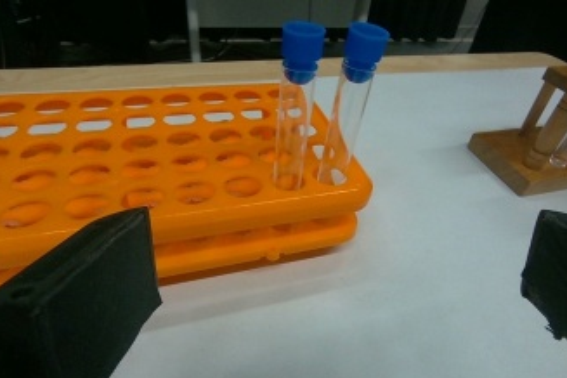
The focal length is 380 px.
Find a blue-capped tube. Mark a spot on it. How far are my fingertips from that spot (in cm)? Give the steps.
Where the fingertips would meet: pixel (335, 233), depth ≈ 11.4 cm
Blue-capped tube: pixel (368, 39), depth ≈ 14.3 cm
Forward = object depth - fingertip depth = 14.3 - 11.4 = 2.9 cm
Right of the fingertips ≈ 1.5 cm
Down from the fingertips ≈ -7.2 cm
Distance = √(forward² + right² + down²) = √(2.9² + 1.5² + (-7.2)²) = 7.9 cm
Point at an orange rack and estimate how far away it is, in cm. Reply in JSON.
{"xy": [54, 160], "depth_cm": 18.0}
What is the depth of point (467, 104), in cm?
39.0
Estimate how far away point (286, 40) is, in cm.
14.0
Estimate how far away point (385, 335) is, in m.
0.184
